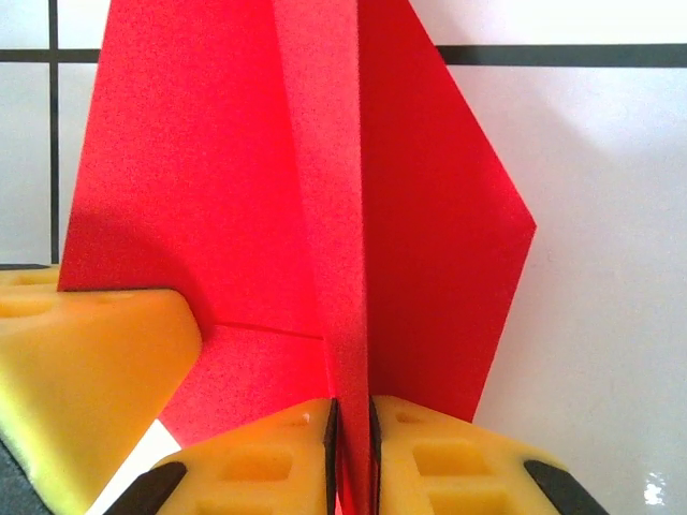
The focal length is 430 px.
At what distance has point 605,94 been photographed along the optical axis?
0.078 meters

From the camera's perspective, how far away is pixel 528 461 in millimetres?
63

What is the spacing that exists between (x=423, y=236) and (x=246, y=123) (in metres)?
0.046

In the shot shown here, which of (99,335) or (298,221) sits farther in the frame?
(298,221)

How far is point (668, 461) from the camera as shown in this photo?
3.23 inches

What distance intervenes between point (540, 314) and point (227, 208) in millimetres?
74

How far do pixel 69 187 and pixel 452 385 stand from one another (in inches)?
5.15

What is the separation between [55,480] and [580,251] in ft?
0.328

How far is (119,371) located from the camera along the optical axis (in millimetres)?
78

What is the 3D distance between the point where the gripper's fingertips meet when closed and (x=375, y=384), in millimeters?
9

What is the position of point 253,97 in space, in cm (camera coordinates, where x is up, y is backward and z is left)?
(3.6, -9.1, 1.9)

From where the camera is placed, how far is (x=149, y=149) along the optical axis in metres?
0.098

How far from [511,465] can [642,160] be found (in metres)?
0.060

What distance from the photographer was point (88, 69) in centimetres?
12.6

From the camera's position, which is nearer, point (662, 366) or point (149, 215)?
point (662, 366)

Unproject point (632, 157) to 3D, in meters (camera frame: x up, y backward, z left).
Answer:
(0.020, -0.078, -0.054)

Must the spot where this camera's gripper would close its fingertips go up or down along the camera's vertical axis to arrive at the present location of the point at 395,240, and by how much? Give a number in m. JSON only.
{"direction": "up", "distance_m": 0.039}

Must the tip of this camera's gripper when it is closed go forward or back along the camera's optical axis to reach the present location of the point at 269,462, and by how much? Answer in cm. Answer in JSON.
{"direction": "back", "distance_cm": 2.4}

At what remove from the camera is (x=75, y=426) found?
6.7cm

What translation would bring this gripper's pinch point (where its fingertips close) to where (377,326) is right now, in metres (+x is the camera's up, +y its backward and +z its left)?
(0.020, -0.001, -0.005)

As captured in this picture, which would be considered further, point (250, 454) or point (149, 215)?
point (149, 215)

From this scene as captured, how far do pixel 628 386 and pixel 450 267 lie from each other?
0.042 metres

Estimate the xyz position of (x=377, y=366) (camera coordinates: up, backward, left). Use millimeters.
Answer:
(-24, -96, -8)

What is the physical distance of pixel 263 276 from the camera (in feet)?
0.344

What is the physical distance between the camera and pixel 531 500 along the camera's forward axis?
2.13 inches
